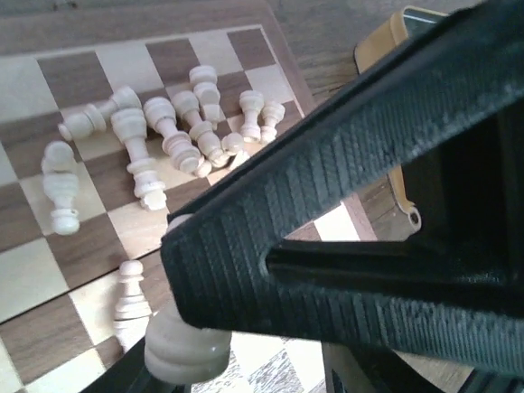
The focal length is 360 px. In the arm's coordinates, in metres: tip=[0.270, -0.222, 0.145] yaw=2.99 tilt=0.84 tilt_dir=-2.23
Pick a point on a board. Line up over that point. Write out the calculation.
Board: pixel (41, 286)
Spot straight below the gripper: (258, 330)
Gap right in the picture ≈ -0.058 m
Gap up in the picture ≈ 0.014 m
Picture right, in the arm's axes = (cos(yaw), sin(yaw)) = (cos(2.99), sin(2.99)) = (-0.989, 0.151)
Picture up, in the arm's axes = (-sin(yaw), cos(yaw)) = (-0.151, -0.989)
Move = gap right * picture right + gap up * picture up = -0.058 * (-0.989, 0.151) + 0.014 * (-0.151, -0.989) = (0.055, -0.023) m
Goal = tip + move = (0.270, -0.222) + (0.055, -0.023) = (0.325, -0.245) m
Length of the move = sqrt(0.055^2 + (-0.023)^2) = 0.060 m
Lined up already (within 0.02 m)? 0.060 >= 0.02, so no
